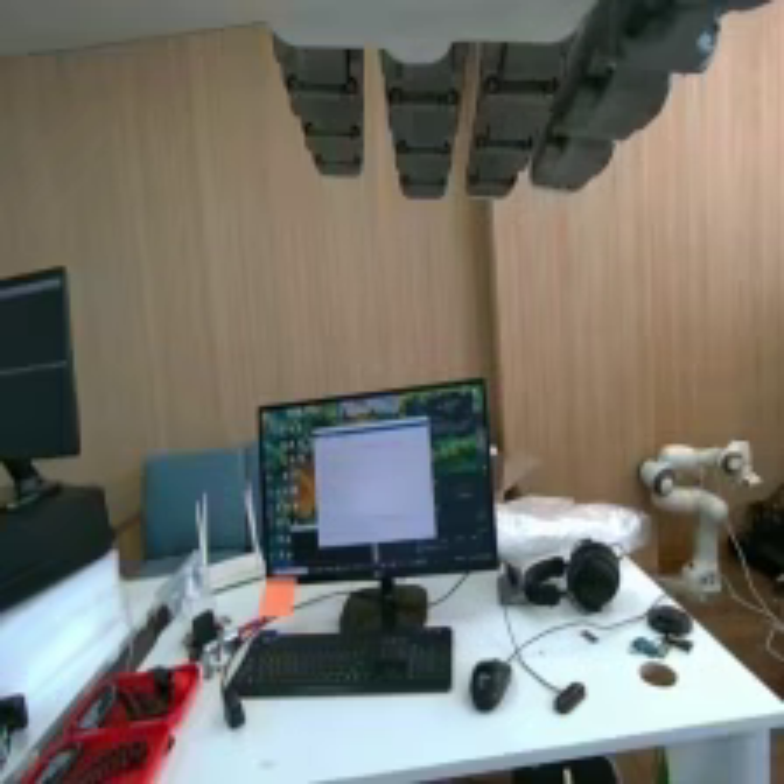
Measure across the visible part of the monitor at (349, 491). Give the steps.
Real span ≈ 53.5 cm
Endpoints: (262, 497), (489, 482)
Apparent span = sqrt((489 - 262)^2 + (497 - 482)^2) = 227 px
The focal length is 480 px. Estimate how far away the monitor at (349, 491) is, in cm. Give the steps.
Depth = focal length * real span / apparent span = 480 * 53.5 / 227 = 113.1 cm
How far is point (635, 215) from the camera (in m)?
2.634
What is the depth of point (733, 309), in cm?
273.6
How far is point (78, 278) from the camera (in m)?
2.827
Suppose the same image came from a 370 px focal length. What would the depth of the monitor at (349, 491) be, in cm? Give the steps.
Depth = focal length * real span / apparent span = 370 * 53.5 / 227 = 87.2 cm
